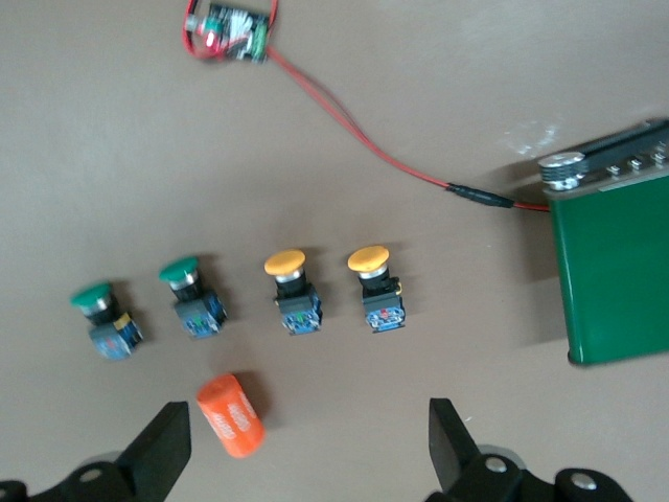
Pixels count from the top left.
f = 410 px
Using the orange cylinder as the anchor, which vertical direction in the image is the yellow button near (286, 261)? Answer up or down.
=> Up.
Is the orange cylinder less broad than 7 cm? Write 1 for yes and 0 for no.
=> 1
